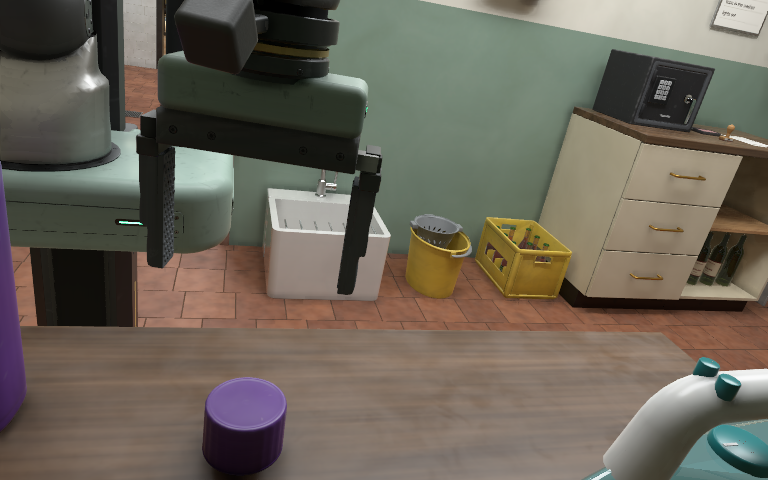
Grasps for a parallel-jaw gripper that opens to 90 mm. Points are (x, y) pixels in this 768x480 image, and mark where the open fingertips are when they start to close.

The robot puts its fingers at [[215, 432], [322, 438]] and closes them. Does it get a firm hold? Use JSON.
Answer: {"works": false, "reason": "finger_hits_object"}

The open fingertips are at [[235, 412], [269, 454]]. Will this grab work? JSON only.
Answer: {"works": false, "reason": "too_narrow"}

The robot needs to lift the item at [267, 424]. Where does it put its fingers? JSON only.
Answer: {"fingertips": [[187, 435], [297, 436]]}

